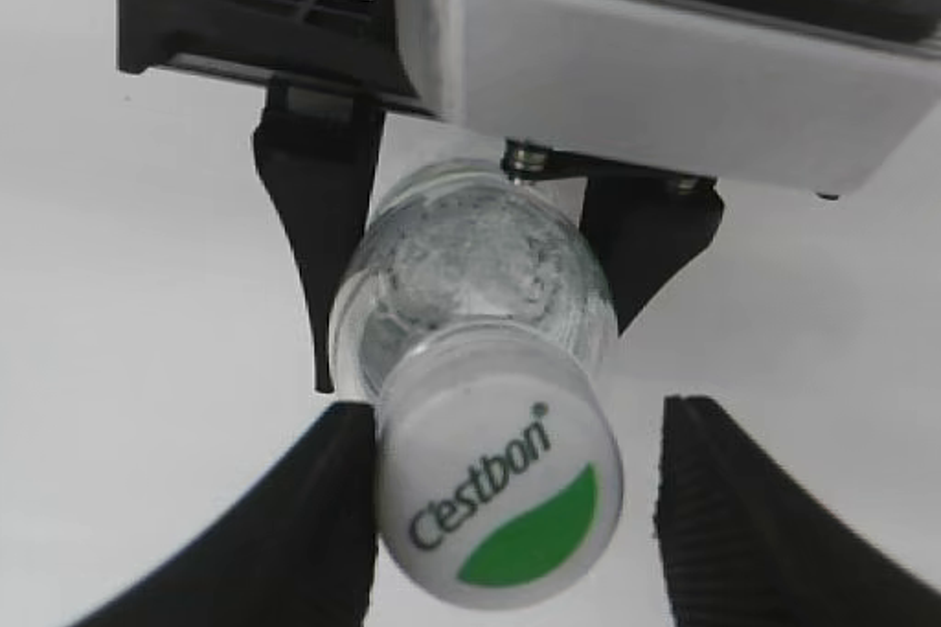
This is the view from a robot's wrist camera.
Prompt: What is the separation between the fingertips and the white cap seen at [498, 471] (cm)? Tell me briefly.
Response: The separation between the fingertips and the white cap seen at [498, 471] measures 1.4 cm.

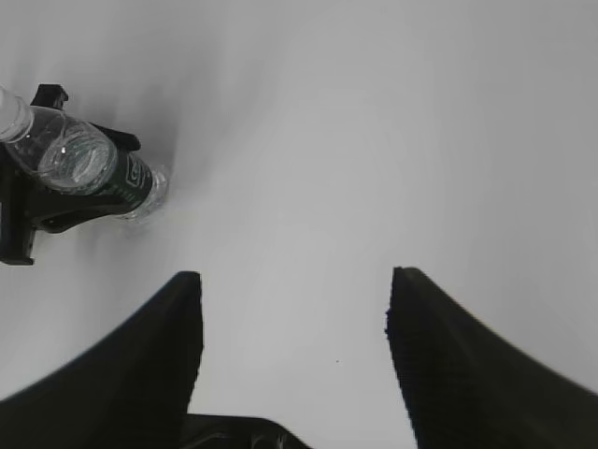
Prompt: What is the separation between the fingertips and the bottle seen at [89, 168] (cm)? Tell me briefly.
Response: The separation between the fingertips and the bottle seen at [89, 168] measures 28.4 cm.

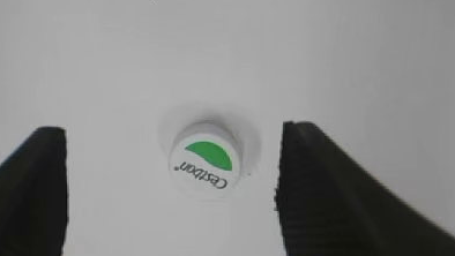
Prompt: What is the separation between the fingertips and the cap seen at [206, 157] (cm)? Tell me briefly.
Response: The separation between the fingertips and the cap seen at [206, 157] measures 11.9 cm.

